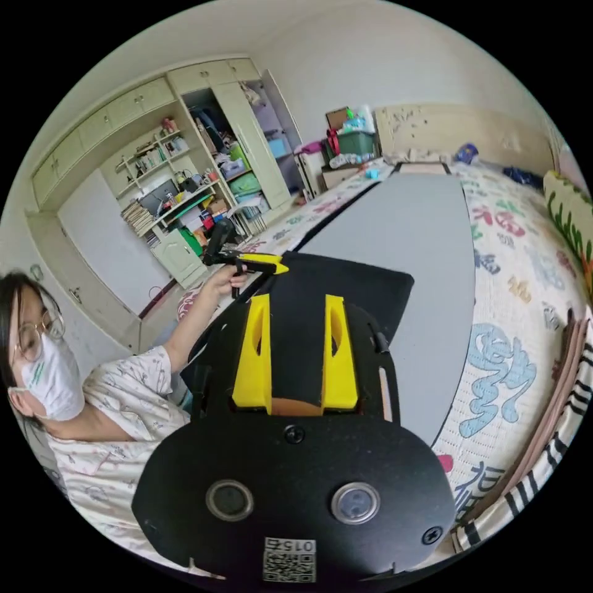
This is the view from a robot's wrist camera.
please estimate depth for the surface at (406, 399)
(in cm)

16.0 cm

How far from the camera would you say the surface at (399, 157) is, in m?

0.943 m

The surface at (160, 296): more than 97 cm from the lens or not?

Yes

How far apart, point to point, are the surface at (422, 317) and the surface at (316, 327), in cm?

16.2 cm

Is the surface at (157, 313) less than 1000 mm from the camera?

No

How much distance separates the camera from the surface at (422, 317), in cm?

21.9 cm

